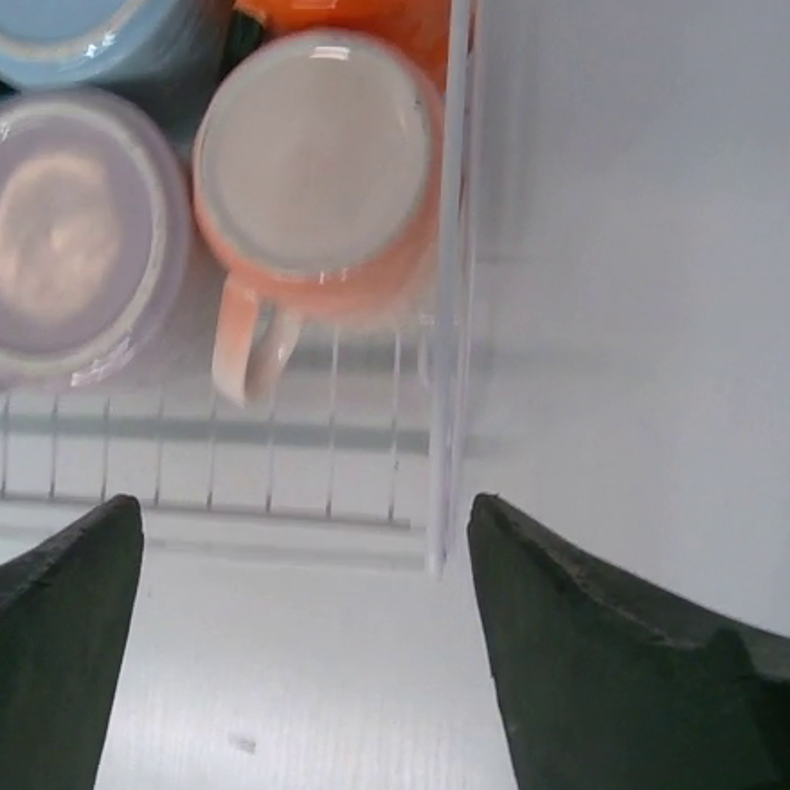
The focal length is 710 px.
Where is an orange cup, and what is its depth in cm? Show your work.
Position in the image: (319, 135)
Edges: (199, 221), (436, 210)
Span in the image = √((436 - 199)² + (221 - 210)²) = 237 px
Real span ≈ 7.2 cm
Distance from the camera = focal length × real span / span in the image = 710 × 7.2 / 237 = 21.6 cm
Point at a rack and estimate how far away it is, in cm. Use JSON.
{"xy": [339, 465], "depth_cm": 34.4}
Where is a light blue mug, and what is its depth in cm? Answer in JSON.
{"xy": [143, 42], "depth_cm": 23.2}
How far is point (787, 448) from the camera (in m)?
0.30
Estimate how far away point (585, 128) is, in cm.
31.8
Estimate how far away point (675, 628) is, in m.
0.08
